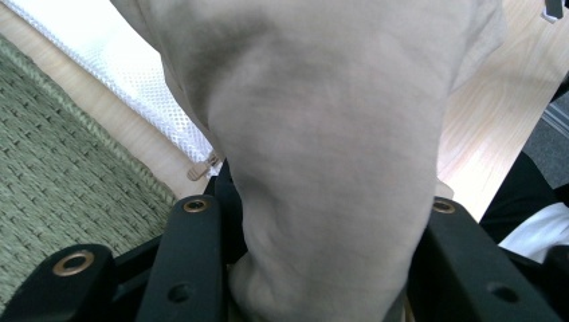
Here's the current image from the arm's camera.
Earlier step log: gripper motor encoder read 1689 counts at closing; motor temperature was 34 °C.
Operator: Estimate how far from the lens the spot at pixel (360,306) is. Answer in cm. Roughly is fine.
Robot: 7 cm
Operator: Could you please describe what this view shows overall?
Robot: A black gripper is around a bunched piece of beige fabric, which fills the middle of the view. Behind it is a light wood-look surface with a white mesh item that has a zipper pull, and a green woven item is at the left. At the right edge, some black and white material and a grey floor are partly visible.
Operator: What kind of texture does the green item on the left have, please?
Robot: A woven, braided-looking texture
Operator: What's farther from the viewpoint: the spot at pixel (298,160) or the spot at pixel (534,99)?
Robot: The spot at pixel (534,99)
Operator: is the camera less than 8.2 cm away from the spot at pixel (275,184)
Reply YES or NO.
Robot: YES
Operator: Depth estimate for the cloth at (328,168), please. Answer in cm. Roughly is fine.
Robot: 6 cm
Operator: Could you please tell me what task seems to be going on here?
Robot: The gripper seems to be picking up or moving a piece of beige fabric.
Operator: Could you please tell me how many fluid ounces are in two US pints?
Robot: 32 US fluid ounces
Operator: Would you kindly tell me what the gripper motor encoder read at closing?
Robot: The gripper motor encoder read 1689 counts at closing.
